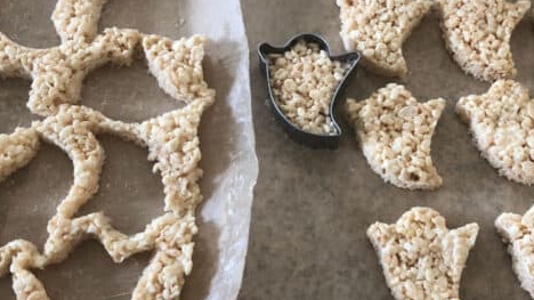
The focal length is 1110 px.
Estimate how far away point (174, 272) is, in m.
0.703
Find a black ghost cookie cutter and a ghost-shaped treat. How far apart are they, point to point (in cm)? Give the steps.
Black ghost cookie cutter: at (334, 96), depth ≈ 76.3 cm
Ghost-shaped treat: at (425, 266), depth ≈ 72.1 cm
Difference in the image plane ≈ 12.6 cm
Depth difference = 76.3 − 72.1 = 4.2 cm
Distance = √(difference in the image plane² + depth difference²) = √(12.6² + 4.2²) = 13.3 cm
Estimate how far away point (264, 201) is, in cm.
74.2
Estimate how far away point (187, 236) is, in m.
0.718
